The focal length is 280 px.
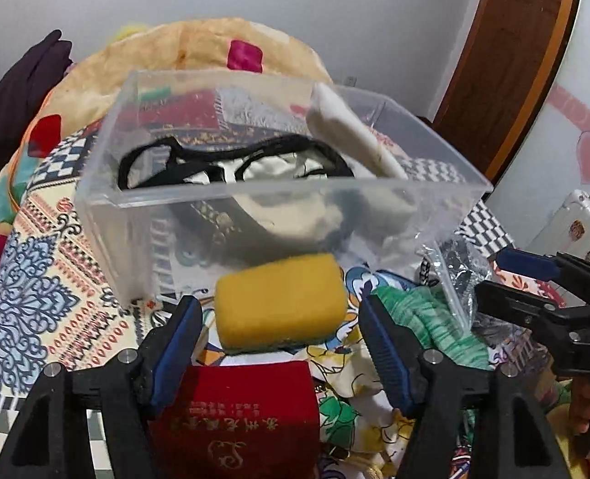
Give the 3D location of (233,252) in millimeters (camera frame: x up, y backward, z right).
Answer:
(-6, -130, -29)

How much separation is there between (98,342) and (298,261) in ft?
0.37

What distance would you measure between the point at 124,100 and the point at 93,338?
13.3 cm

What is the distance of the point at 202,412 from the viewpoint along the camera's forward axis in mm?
92

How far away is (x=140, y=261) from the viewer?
10.9 centimetres

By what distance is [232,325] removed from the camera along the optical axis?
112 millimetres

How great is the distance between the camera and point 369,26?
4.196ft

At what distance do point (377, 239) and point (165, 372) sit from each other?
0.459 feet

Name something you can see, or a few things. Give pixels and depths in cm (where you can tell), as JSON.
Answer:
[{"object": "yellow sponge", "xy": [281, 298], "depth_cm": 12.3}, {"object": "wooden door", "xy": [509, 39]}, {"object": "black-and-white cloth", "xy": [235, 171]}, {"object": "red pouch", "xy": [235, 417], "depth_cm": 9.3}, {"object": "rolled white cloth", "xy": [349, 130], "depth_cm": 18.2}, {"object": "floral cloth", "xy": [354, 390], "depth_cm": 11.4}]

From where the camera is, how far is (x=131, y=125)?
15.9 cm

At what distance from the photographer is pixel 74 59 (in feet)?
2.73

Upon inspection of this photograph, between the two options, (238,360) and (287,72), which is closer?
(238,360)

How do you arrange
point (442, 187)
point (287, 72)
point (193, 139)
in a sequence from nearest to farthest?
point (442, 187), point (193, 139), point (287, 72)

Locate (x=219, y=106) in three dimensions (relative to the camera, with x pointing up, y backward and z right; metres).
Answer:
(0.116, -0.220, -0.066)

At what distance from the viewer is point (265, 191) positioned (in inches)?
4.04

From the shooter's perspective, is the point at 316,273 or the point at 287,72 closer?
the point at 316,273

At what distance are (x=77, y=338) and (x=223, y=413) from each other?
0.284 ft

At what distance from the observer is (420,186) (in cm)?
13.8
